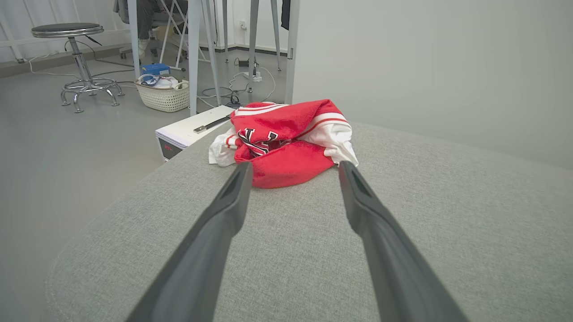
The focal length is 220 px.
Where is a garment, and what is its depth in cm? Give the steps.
Position in the image: (299, 151)
Endpoints: (209, 147), (349, 141)
Size in the image = √((349 - 209)² + (147 - 141)²) = 140 px
Real size ≈ 20.7 cm
Depth = focal length × real size / size in the image = 220 × 20.7 / 140 = 32.5 cm
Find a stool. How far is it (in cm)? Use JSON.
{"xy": [60, 30], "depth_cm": 103.3}
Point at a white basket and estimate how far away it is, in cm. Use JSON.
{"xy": [168, 99], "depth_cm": 127.6}
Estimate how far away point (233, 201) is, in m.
0.081
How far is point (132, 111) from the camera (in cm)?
138.5
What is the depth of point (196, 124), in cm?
84.7
